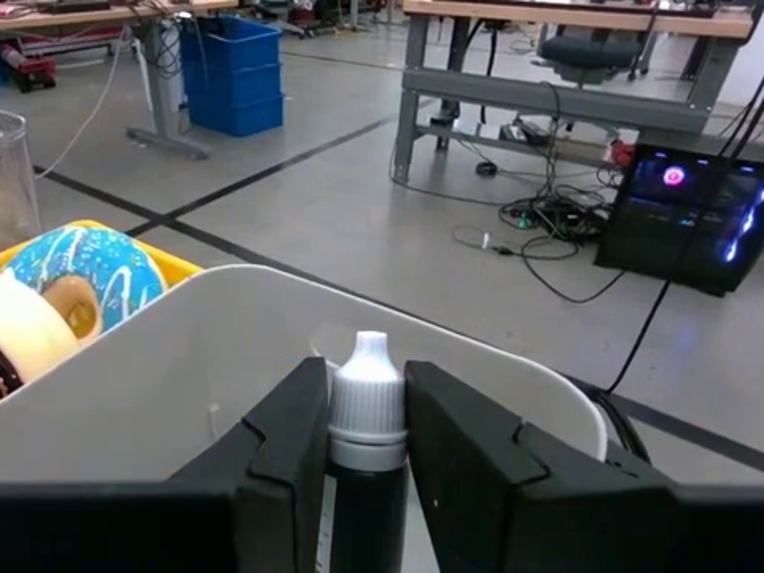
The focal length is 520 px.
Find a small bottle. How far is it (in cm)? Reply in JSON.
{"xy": [365, 475], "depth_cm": 9.5}
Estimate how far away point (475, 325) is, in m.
1.662
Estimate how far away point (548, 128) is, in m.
2.551
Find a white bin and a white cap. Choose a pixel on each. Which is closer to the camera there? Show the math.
White bin: at (128, 411), depth ≈ 17.3 cm
White cap: at (368, 387), depth ≈ 9.7 cm
Depths: 9.7 < 17.3
Closer to the camera: white cap
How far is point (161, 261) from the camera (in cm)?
23.4
